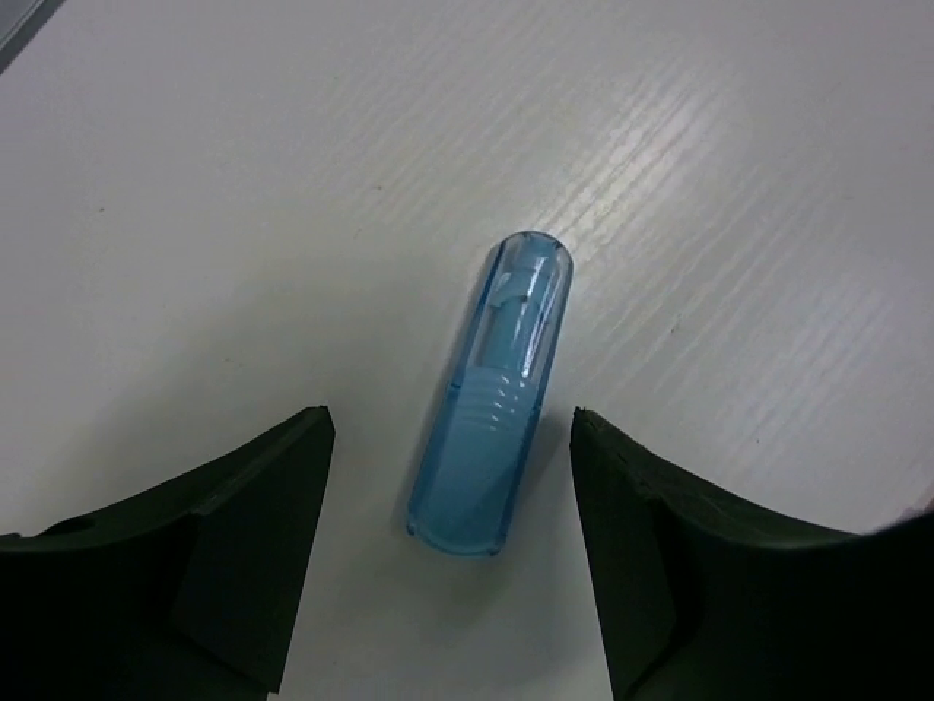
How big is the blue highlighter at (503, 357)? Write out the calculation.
True size ≈ 8.3 cm
Edges: (447, 553), (539, 233)
Size in pixels = √((539 − 447)² + (553 − 233)²) = 333 px
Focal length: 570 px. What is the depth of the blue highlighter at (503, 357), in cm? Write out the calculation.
Depth = focal length × true size ÷ size in pixels = 570 × 8.3 ÷ 333 = 14.2 cm
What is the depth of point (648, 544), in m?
0.09
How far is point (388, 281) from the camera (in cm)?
14.8
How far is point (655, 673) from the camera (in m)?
0.08
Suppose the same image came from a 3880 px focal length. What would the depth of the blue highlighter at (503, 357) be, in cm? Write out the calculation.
Depth = focal length × true size ÷ size in pixels = 3880 × 8.3 ÷ 333 = 96.7 cm
